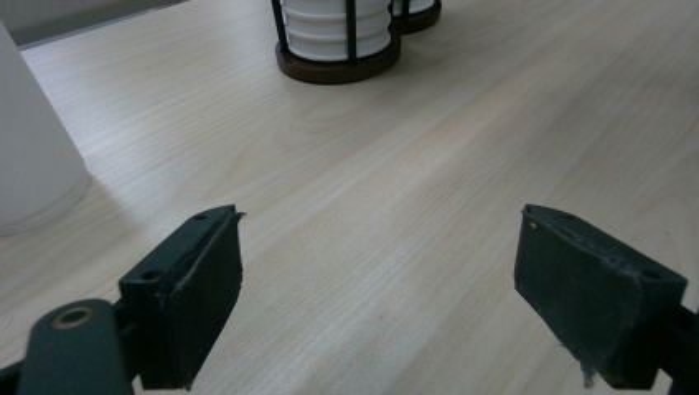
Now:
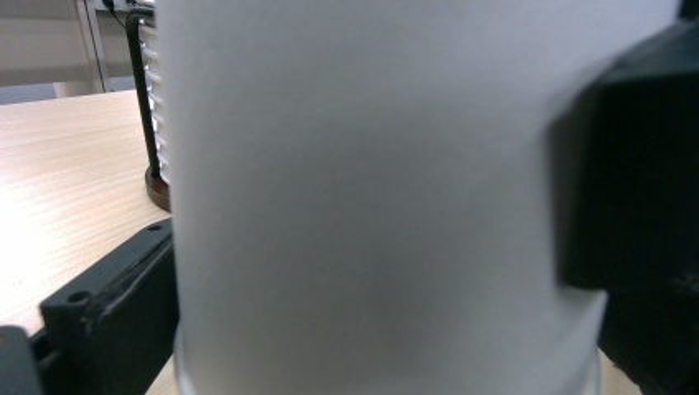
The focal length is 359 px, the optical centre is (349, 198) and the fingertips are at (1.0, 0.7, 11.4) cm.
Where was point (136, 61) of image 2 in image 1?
out of view
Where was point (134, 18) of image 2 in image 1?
out of view
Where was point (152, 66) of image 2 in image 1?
out of view
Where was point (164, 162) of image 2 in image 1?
[292, 34]
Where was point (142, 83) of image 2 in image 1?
out of view
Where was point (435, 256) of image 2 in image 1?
out of view
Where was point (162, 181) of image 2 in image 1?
[292, 54]
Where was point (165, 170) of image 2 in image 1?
[294, 42]
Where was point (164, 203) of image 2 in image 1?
[297, 73]
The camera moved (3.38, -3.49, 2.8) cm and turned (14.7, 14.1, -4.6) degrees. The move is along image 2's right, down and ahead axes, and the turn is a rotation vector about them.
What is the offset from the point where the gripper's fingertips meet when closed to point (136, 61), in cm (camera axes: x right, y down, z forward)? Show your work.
In image 1: out of view, so can't triangulate
Depth ≈ 22.4 cm
Right of the camera ≈ -13.5 cm
Down from the camera ≈ -8.6 cm
From the fingertips = (right, down, depth) - fingertips = (-13.5, -8.6, 22.4) - (1.0, 0.7, 11.4) = (-14.5, -9.3, 11.0) cm
Between the fingers? no
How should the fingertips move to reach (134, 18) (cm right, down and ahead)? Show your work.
In image 1: out of view, so can't triangulate
Depth ≈ 20.9 cm
Right of the camera ≈ -12.7 cm
Down from the camera ≈ -10.6 cm
From the fingertips = (right, down, depth) - fingertips = (-12.7, -10.6, 20.9) - (1.0, 0.7, 11.4) = (-13.7, -11.3, 9.5) cm
Between the fingers? no
